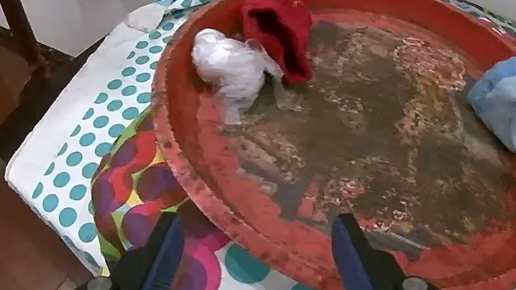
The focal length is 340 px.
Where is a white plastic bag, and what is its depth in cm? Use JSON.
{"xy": [232, 66], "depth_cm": 22.9}
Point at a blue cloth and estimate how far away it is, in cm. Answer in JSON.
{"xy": [504, 98], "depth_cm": 20.5}
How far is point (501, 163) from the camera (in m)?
0.211
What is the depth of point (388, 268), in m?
0.082
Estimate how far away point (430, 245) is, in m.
0.172
